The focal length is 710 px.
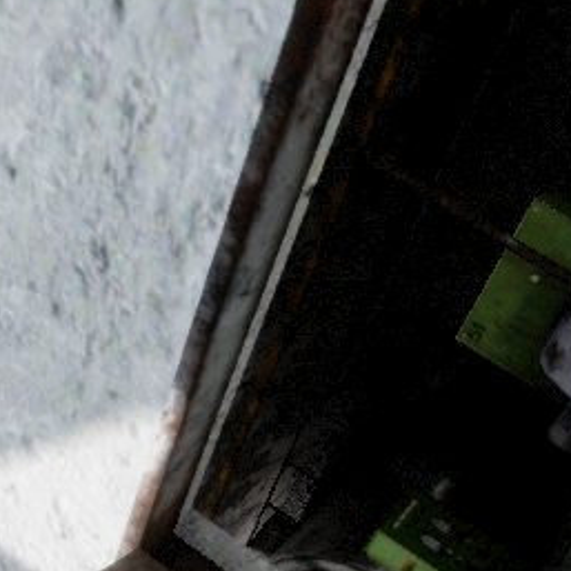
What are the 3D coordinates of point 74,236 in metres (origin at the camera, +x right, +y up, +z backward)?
(-0.26, 0.05, -0.98)

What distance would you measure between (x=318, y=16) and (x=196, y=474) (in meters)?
0.76

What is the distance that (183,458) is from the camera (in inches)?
40.8

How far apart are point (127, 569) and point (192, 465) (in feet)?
0.58

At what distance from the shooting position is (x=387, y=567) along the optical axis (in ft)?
28.7

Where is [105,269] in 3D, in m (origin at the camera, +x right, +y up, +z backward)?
(-0.22, 0.01, -0.97)

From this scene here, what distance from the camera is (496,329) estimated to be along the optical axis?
29.5 feet

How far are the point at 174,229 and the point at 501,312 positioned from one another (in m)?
8.52

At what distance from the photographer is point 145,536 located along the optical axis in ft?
3.51

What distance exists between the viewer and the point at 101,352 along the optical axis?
1.01 metres

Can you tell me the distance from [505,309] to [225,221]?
8.52 m

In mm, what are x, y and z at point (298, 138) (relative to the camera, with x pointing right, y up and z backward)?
(21, 151, -842)

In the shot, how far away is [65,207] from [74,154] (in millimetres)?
69

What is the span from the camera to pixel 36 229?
1.01 metres

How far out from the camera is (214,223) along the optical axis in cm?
87

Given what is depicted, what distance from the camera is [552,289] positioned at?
8.53m

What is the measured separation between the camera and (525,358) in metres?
8.84

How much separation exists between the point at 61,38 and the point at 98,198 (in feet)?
0.57
